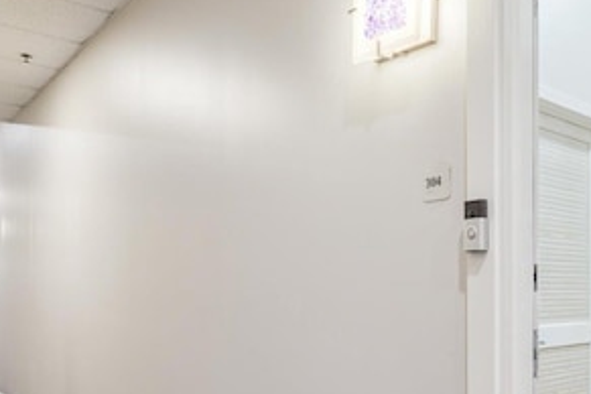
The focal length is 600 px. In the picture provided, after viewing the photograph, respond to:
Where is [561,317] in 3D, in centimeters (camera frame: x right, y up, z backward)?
(137, -61, -286)

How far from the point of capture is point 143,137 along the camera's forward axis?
3.54 metres

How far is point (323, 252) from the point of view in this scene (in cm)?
206

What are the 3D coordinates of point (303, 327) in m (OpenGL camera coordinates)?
(0.03, -0.47, -2.13)

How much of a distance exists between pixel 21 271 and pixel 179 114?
3361mm

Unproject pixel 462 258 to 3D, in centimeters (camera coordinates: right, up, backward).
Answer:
(44, -16, -153)

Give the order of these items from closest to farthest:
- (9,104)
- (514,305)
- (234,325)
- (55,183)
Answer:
(514,305), (234,325), (55,183), (9,104)

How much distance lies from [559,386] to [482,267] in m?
1.80

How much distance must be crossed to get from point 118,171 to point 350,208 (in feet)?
7.19

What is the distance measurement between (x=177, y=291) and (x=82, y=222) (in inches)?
61.8

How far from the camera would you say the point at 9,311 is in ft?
20.4

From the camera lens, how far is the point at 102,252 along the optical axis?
3976mm

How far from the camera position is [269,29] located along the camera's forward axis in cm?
250

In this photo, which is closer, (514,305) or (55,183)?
(514,305)

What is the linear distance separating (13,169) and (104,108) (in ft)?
8.31

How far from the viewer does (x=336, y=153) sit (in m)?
2.06

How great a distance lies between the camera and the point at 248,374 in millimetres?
2412

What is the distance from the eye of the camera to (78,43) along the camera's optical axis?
4.58m

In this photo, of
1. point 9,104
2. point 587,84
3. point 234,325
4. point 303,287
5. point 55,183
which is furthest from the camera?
point 9,104

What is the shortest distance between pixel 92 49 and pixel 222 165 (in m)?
2.13

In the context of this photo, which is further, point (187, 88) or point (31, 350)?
point (31, 350)

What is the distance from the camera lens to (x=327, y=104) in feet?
6.97
